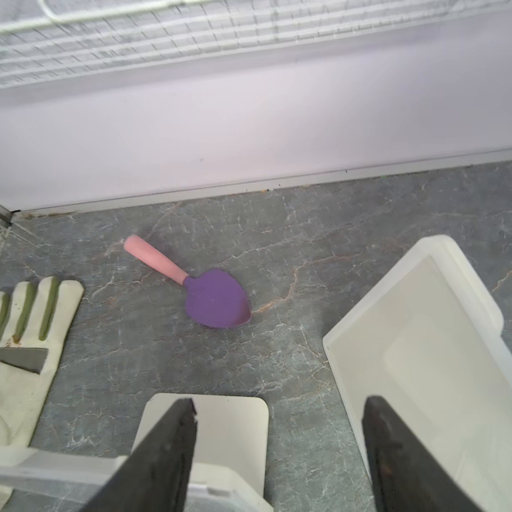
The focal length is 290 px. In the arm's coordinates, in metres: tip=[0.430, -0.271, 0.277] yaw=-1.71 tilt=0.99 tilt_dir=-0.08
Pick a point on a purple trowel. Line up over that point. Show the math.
Purple trowel: at (216, 295)
Where the gripper would land: (293, 422)
Offset right in the picture: about -0.100 m
Offset up in the picture: about 0.142 m
Picture right, in the arm's axes = (cos(yaw), sin(yaw)) = (cos(-1.71), sin(-1.71)) = (-0.139, -0.990)
Picture up, in the arm's axes = (-sin(yaw), cos(yaw)) = (0.990, -0.139)
Move = offset right * picture right + offset up * picture up = -0.100 * (-0.139, -0.990) + 0.142 * (0.990, -0.139) = (0.154, 0.079) m
New position = tip + move = (0.430, -0.271) + (0.154, 0.079) = (0.584, -0.192) m
Length of the move = sqrt(0.154^2 + 0.079^2) = 0.173 m
Lined up already (within 0.02 m)? 0.173 >= 0.02, so no
